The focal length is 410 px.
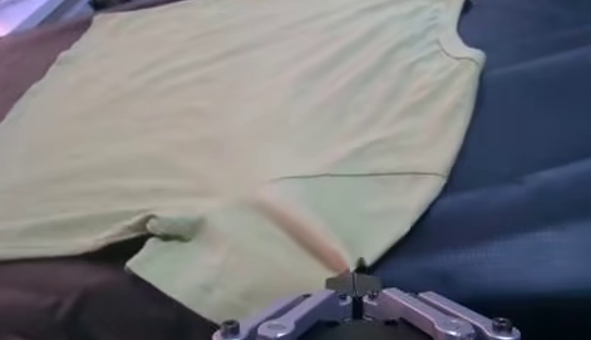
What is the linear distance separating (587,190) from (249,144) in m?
0.26

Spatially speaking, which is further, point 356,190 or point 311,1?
point 311,1

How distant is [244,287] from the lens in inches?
10.89

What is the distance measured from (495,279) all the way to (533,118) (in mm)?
137

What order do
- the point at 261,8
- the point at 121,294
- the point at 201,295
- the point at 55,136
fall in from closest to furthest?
the point at 201,295
the point at 121,294
the point at 55,136
the point at 261,8

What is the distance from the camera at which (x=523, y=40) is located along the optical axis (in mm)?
356

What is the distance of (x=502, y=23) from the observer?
0.38 m

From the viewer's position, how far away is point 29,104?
1.953ft

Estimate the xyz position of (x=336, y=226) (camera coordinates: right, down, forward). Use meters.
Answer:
(0.029, 0.039, 0.283)

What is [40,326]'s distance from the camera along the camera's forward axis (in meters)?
0.32

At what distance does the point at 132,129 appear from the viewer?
46.0 centimetres

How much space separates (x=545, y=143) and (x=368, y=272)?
0.15m

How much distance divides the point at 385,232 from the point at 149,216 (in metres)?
0.19

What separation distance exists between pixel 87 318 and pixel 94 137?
22.7 centimetres

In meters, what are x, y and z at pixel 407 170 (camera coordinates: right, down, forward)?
(0.082, 0.000, 0.297)

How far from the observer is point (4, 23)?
931mm

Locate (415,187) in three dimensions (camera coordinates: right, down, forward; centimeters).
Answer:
(8.5, 1.2, 28.4)

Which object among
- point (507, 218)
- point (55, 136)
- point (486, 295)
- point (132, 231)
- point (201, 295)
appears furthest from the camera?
point (55, 136)

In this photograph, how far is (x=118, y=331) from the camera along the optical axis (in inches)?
11.69

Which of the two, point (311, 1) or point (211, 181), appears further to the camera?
point (311, 1)

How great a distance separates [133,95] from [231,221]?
276mm

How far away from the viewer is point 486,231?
0.803 ft

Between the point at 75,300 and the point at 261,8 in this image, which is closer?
the point at 75,300
